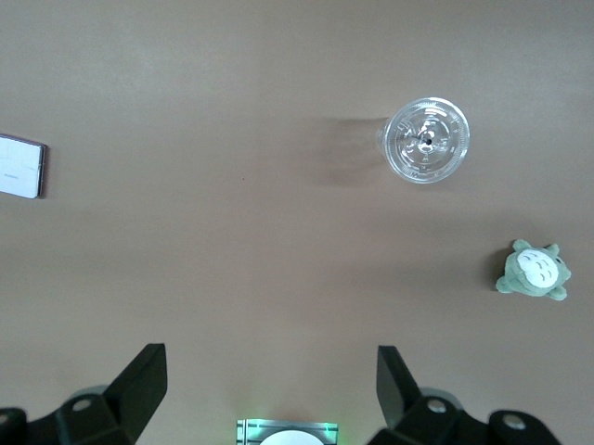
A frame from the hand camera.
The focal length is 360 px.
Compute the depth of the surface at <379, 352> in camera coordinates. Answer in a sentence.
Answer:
The range from the camera to the surface at <379, 352> is 14 cm.
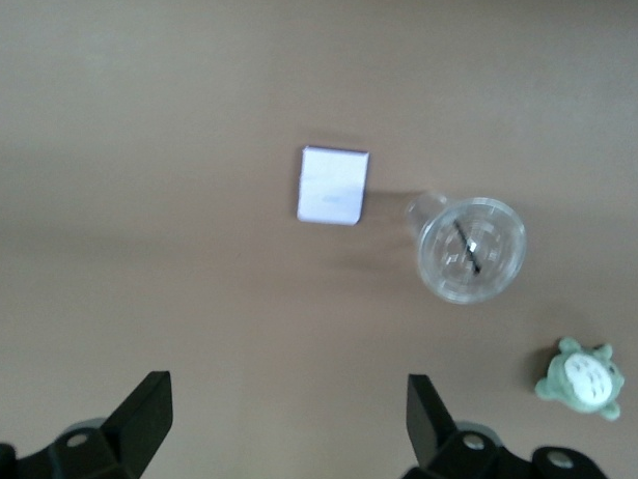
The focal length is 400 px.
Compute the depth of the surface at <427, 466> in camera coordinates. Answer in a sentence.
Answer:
The range from the camera to the surface at <427, 466> is 9 cm.
